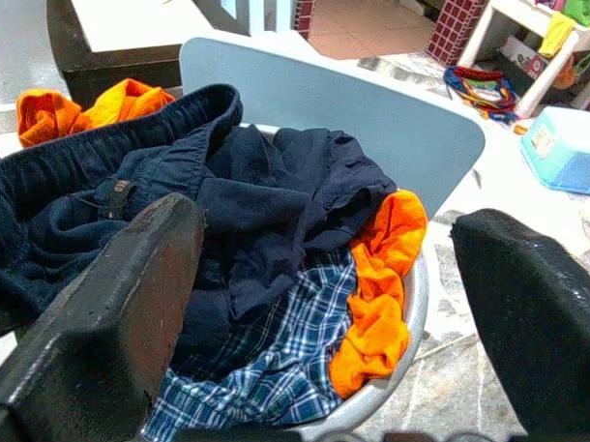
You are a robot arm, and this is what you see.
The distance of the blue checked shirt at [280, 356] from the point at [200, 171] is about 5.6 inches.
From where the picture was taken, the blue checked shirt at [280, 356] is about 10.4 inches away.
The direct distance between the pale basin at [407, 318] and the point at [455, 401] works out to 27.8 inches.
